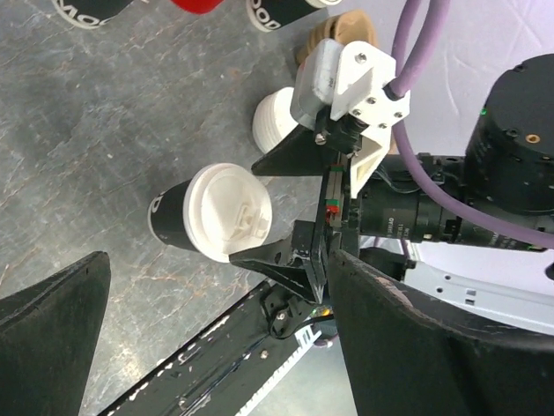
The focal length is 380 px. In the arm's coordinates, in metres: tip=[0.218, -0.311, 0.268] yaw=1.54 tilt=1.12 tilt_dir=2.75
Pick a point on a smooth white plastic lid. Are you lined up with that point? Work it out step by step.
Smooth white plastic lid: at (227, 211)
Where the gripper would land, going straight down: (54, 259)
Error right in the image: about 0.111 m
Error up in the image: about 0.041 m
Image right, in the arm's axes = (cos(yaw), sin(yaw)) = (cos(1.54), sin(1.54)) = (0.031, 1.000)
Image up, in the arm's axes = (-sin(yaw), cos(yaw)) = (-1.000, 0.031)
Move = error right * image right + error up * image up = 0.111 * (0.031, 1.000) + 0.041 * (-1.000, 0.031) = (-0.038, 0.112) m
Goal = tip + move = (0.218, -0.311) + (-0.038, 0.112) = (0.180, -0.199) m
Distance to move = sqrt((-0.038)^2 + 0.112^2) = 0.118 m
Lined up (within 0.02 m)? 0.118 >= 0.02, so no
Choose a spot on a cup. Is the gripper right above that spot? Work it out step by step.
Cup: at (95, 17)
Where the gripper would land, going straight down: (54, 259)
Error right in the image: about 0.016 m
Error up in the image: about 0.229 m
Image right, in the arm's axes = (cos(yaw), sin(yaw)) = (cos(1.54), sin(1.54)) = (0.031, 1.000)
Image up, in the arm's axes = (-sin(yaw), cos(yaw)) = (-1.000, 0.031)
Move = error right * image right + error up * image up = 0.016 * (0.031, 1.000) + 0.229 * (-1.000, 0.031) = (-0.229, 0.023) m
Goal = tip + move = (0.218, -0.311) + (-0.229, 0.023) = (-0.011, -0.288) m
Distance to move = sqrt((-0.229)^2 + 0.023^2) = 0.230 m
Lined up (within 0.02 m)? 0.230 >= 0.02, so no
